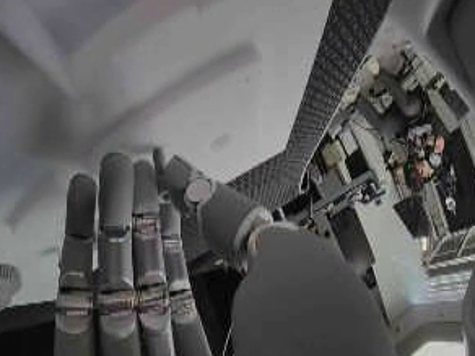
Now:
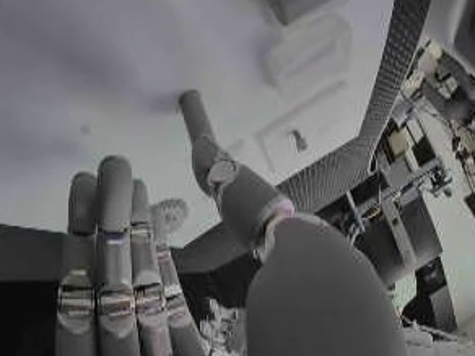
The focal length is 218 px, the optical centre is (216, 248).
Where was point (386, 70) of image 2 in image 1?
[334, 49]
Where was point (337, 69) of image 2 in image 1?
[232, 15]
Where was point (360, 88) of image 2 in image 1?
[287, 71]
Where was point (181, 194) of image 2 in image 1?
out of view
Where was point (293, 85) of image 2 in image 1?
[117, 51]
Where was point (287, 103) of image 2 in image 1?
[117, 95]
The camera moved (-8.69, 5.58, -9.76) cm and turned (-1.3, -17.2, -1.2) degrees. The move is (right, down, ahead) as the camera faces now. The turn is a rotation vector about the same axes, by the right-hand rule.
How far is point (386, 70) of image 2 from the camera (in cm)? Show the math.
Match in image 1: (334, 49)
Lens distortion: too large to triangulate
Depth by eye ~ 18.8 cm
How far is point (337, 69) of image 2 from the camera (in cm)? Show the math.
Match in image 1: (232, 15)
Lens distortion: too large to triangulate
Depth by eye ~ 16.6 cm
